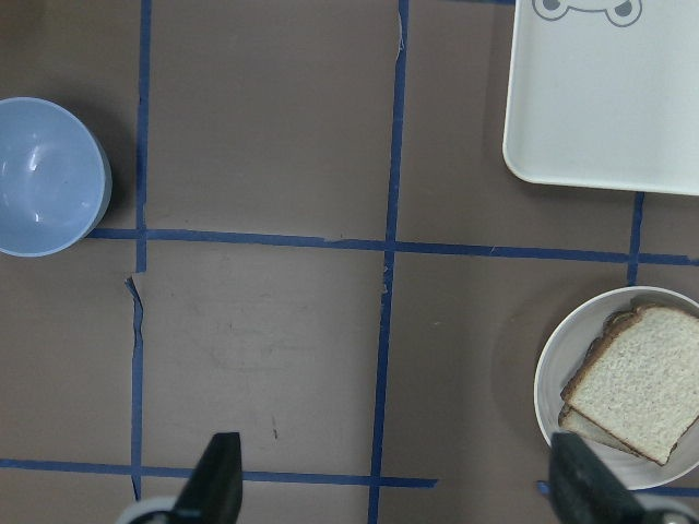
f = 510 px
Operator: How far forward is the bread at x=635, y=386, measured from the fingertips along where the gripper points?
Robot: around 12.1 inches
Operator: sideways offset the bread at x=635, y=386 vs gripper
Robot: 9.8 inches to the right
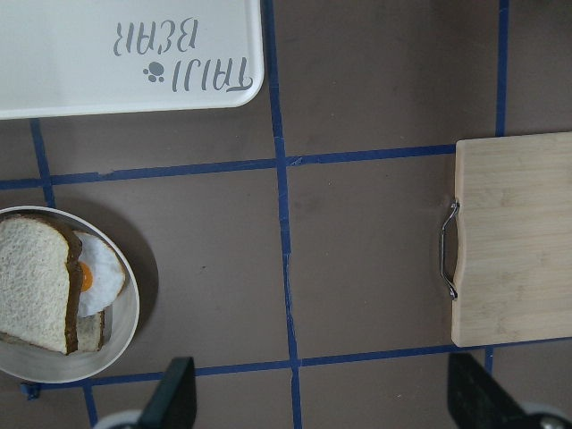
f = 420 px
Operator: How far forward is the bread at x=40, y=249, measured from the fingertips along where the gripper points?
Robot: around 9.7 inches
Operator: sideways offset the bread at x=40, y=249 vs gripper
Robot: 10.0 inches to the left
